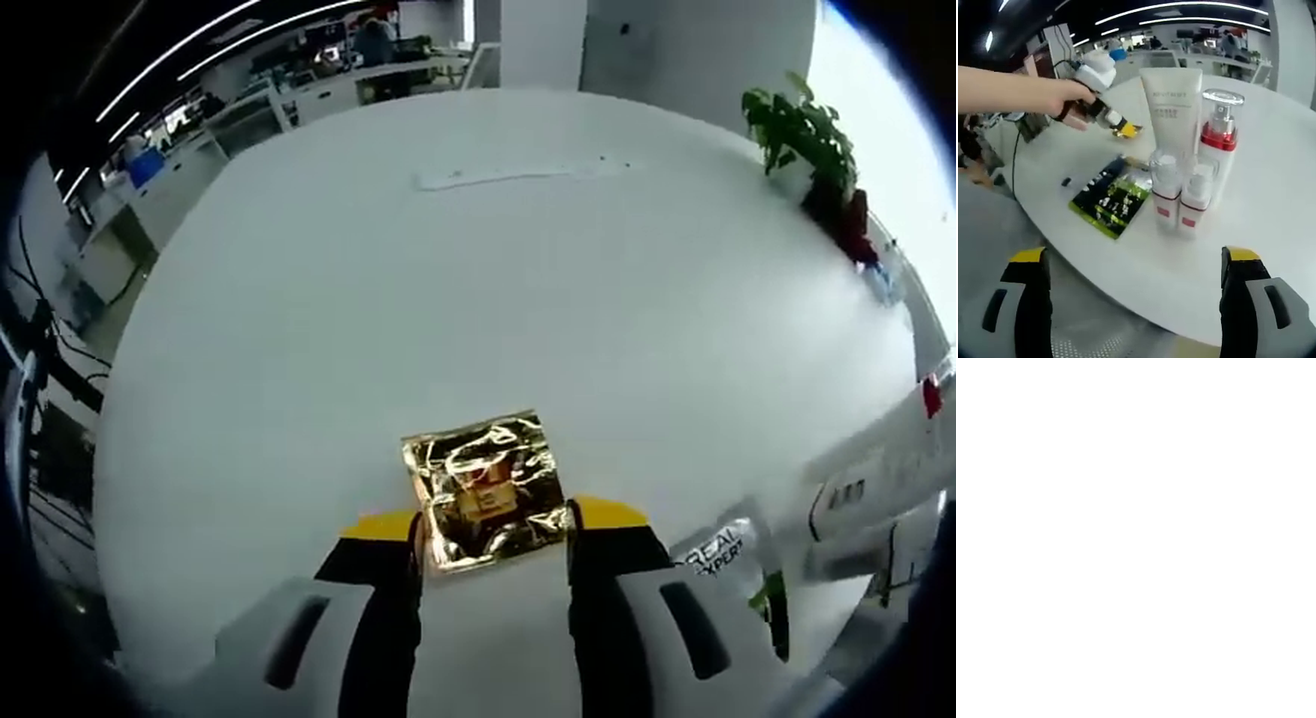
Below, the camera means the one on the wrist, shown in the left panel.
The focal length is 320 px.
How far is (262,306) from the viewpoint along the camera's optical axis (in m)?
0.20

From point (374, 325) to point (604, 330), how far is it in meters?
0.14

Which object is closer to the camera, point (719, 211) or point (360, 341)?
point (360, 341)

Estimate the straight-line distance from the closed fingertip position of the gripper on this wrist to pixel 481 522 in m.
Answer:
0.02

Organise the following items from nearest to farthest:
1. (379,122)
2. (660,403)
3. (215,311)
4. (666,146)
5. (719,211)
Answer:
(660,403)
(215,311)
(719,211)
(666,146)
(379,122)

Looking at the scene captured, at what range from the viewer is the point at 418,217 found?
25.5 centimetres

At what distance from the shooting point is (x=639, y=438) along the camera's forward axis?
151 mm

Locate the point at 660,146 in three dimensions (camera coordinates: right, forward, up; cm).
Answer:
(32.4, 41.7, 38.9)

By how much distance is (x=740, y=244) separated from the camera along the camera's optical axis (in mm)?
258

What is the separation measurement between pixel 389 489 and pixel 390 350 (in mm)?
80

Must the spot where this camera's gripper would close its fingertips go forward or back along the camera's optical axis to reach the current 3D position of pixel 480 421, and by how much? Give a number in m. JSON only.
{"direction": "forward", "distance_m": 0.034}

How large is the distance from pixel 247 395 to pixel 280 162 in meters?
0.49

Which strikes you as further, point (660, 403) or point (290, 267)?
point (290, 267)

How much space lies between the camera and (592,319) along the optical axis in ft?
0.63

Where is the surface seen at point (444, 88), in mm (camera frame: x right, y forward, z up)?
(-391, 2225, 2627)

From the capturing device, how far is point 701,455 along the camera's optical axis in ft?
0.47

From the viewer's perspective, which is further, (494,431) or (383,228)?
(383,228)

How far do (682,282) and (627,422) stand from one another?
0.461 ft

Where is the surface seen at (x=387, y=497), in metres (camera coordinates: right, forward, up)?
(-0.046, 0.137, -0.066)

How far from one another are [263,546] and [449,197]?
31.3cm

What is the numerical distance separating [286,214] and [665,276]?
38.8 cm

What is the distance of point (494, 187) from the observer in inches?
11.17

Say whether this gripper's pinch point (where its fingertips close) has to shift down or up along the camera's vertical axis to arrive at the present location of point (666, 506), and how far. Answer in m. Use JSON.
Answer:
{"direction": "down", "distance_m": 0.025}

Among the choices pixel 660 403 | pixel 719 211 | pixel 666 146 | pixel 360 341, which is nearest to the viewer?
pixel 660 403

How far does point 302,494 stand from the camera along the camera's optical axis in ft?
0.44

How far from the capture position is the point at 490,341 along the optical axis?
18.4cm

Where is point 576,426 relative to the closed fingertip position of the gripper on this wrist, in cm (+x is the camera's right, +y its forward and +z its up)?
(5.0, 3.1, 1.6)
